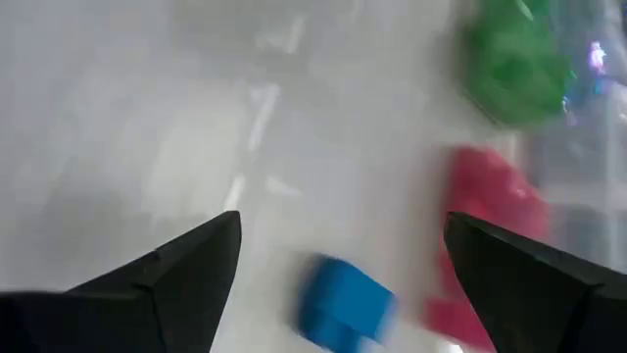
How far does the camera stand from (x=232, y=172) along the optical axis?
21.8cm

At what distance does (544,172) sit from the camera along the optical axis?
456 millimetres

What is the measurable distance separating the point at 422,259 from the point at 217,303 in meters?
0.28

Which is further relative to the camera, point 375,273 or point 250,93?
point 375,273

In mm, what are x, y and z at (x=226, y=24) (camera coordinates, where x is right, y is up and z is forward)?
(-61, 111, 228)

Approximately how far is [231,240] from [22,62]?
16.1cm

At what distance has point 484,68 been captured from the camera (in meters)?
0.37

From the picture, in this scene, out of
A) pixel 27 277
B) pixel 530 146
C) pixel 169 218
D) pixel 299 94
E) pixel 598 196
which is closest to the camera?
pixel 27 277

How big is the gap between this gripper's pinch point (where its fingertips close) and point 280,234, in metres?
0.13

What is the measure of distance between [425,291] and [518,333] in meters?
0.27

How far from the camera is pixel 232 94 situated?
225mm

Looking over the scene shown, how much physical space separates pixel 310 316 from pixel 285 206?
0.08 m

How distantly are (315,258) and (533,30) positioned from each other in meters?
0.35

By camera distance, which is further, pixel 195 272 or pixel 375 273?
pixel 375 273

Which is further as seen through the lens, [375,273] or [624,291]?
[375,273]

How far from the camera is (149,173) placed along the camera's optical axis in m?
0.19

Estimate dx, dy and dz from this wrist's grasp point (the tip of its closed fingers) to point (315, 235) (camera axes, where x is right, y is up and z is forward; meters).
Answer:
(-0.007, -0.027, 0.142)

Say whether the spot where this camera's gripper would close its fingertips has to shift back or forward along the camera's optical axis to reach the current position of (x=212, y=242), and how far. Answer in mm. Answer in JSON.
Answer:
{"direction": "back", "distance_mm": 28}

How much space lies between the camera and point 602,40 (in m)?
0.42

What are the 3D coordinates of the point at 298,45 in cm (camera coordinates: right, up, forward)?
(-1.0, 10.9, 26.2)

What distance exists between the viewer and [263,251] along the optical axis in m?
0.23

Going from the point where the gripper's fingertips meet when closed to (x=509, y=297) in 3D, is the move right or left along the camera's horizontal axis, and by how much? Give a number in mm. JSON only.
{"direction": "right", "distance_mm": 38}

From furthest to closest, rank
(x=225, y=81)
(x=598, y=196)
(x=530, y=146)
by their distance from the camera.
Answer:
(x=530, y=146)
(x=598, y=196)
(x=225, y=81)

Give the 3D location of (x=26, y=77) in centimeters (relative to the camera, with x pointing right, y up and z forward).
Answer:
(-14.6, 5.1, 16.2)

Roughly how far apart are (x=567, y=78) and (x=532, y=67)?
0.155ft

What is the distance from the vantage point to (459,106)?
390mm

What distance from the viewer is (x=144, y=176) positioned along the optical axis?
188mm
